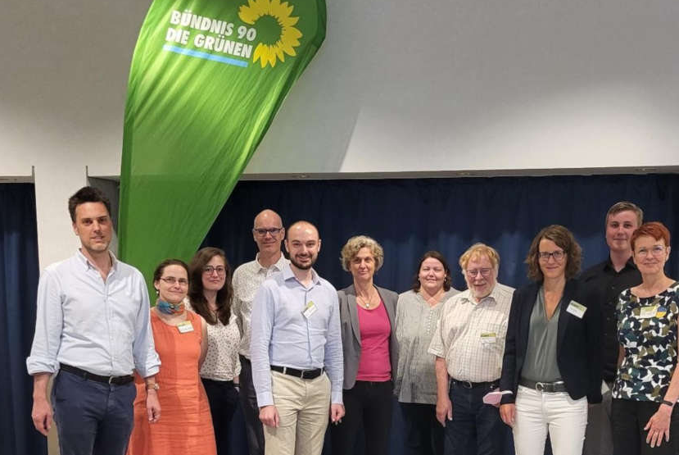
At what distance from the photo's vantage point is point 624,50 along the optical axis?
3.26m

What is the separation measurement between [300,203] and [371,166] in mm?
780

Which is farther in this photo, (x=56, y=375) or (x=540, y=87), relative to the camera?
(x=540, y=87)

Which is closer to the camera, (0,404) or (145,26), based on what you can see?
(145,26)

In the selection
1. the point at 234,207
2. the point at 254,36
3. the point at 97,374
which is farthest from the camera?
the point at 234,207

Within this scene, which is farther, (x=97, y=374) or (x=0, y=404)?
(x=0, y=404)

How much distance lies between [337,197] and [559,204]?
4.58 feet

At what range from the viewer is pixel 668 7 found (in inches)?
125

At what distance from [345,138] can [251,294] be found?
41.2 inches

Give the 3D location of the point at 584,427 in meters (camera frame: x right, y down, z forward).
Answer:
(1.03, 0.84, 2.62)

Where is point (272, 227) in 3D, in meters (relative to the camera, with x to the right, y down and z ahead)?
(-0.37, 0.00, 3.41)

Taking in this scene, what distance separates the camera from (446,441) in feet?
10.1

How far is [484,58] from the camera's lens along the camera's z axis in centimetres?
344

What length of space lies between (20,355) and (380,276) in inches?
105

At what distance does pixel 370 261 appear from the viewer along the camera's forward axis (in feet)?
10.6

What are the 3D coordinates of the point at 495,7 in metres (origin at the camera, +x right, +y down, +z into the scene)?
(0.85, -1.20, 3.42)

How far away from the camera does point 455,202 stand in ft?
12.9

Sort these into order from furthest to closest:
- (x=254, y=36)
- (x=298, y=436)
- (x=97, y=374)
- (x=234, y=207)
(x=234, y=207) → (x=254, y=36) → (x=298, y=436) → (x=97, y=374)

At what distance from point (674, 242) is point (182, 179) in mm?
2752

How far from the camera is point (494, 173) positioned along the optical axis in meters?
3.62

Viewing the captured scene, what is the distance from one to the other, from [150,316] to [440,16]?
7.32 ft

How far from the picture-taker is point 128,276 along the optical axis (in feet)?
8.58

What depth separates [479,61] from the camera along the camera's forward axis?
345cm
